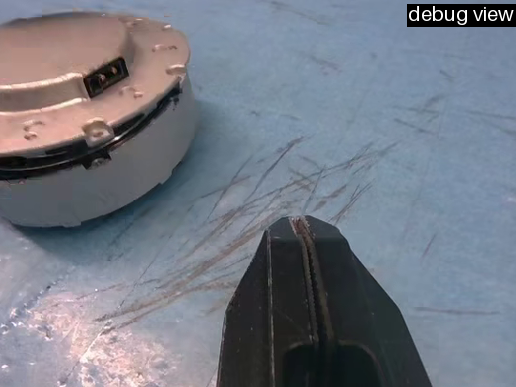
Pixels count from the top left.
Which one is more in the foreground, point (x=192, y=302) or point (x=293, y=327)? point (x=293, y=327)
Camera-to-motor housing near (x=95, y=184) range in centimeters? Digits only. 12.2
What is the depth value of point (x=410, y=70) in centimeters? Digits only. 19.9
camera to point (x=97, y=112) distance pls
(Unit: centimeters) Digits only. 11.7
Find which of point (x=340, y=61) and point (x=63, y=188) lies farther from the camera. point (x=340, y=61)
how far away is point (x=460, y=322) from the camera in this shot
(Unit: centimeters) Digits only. 11.7
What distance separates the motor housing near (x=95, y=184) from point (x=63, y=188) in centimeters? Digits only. 0.9
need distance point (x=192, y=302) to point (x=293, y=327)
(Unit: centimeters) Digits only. 7.0
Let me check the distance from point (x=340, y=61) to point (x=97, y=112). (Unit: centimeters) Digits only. 14.0
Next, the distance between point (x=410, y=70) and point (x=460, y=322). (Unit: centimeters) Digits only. 13.4
